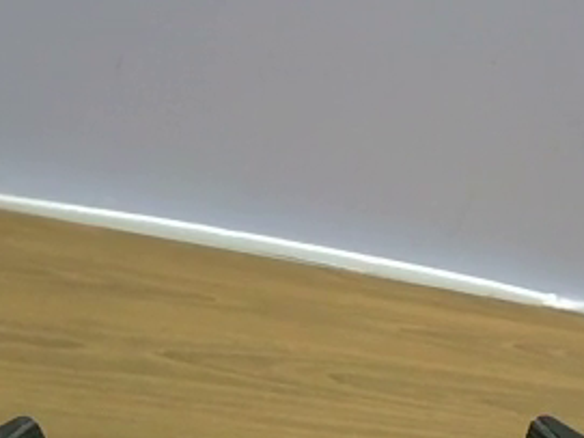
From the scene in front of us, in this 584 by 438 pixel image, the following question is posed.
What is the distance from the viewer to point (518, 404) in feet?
2.035

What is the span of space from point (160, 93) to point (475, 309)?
12.36 inches

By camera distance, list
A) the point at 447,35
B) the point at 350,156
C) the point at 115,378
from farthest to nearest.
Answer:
the point at 350,156, the point at 447,35, the point at 115,378

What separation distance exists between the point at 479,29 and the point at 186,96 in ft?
0.756

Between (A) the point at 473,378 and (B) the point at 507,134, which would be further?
(B) the point at 507,134

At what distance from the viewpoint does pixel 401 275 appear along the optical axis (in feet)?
2.433

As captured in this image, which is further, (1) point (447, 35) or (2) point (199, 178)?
(2) point (199, 178)

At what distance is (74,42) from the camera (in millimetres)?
662

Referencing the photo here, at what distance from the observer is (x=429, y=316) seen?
0.695 m

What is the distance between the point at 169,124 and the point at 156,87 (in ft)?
0.104

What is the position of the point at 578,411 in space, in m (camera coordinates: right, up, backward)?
(0.220, -0.147, -0.628)

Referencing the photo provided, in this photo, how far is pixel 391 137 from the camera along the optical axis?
69.9cm

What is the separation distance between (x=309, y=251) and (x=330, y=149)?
9.1 cm

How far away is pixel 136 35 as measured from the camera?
0.658 m

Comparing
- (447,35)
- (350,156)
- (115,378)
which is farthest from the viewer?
(350,156)

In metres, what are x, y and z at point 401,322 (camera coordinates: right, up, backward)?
(0.089, -0.084, -0.677)

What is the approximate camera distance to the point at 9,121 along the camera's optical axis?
695 millimetres

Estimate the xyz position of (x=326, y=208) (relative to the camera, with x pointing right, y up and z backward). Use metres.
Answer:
(0.030, 0.008, -0.732)

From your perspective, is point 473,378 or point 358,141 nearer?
point 473,378

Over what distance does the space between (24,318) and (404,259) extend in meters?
0.335

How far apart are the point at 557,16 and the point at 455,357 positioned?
267 mm

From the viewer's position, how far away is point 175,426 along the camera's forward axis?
52.9cm

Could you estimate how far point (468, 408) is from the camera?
1.978ft
